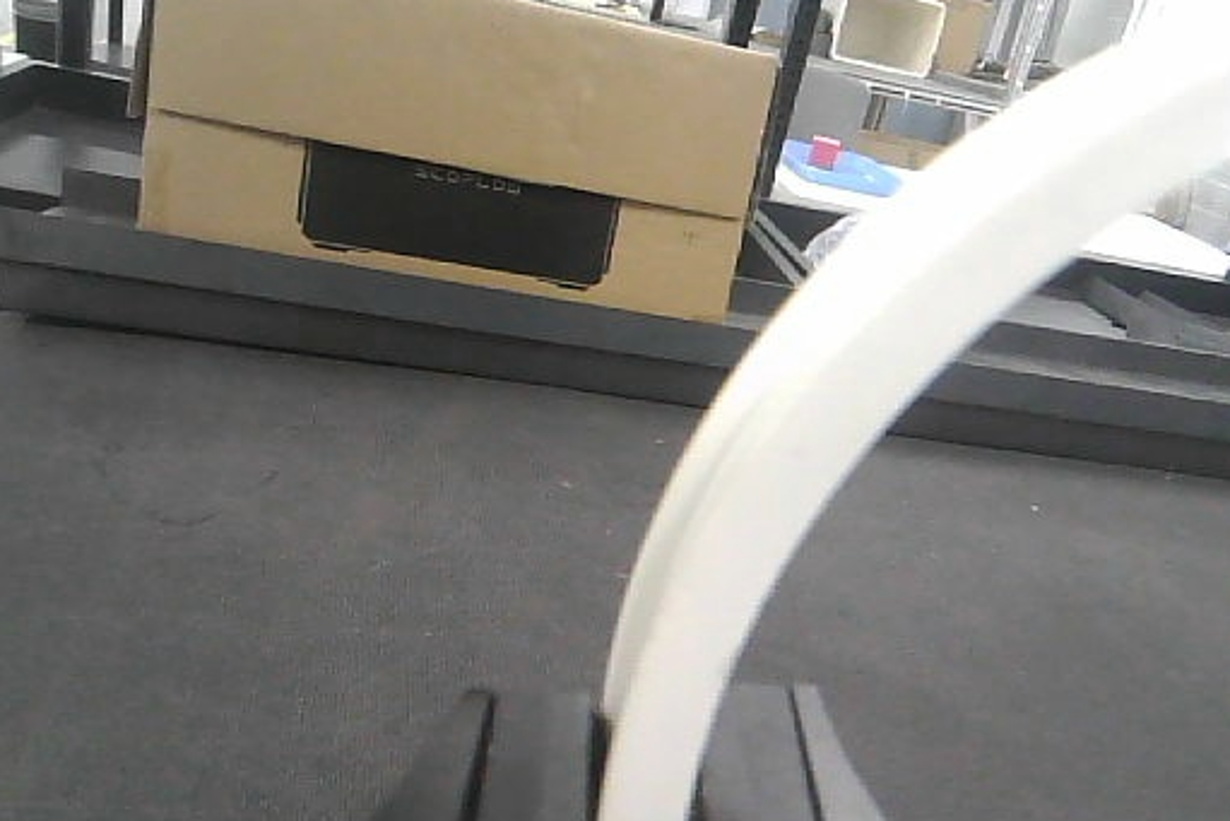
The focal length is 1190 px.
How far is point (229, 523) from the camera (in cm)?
68.8
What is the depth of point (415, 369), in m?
0.94
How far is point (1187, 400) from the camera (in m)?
1.06
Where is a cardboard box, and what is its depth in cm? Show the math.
Location: (504, 143)
Edges: (142, 73), (747, 194)
Size in the image = √((747 - 142)² + (194 - 73)²) = 617 px
Real size ≈ 45.2 cm
Depth = focal length · real size / size in the image = 1190 · 45.2 / 617 = 87.2 cm
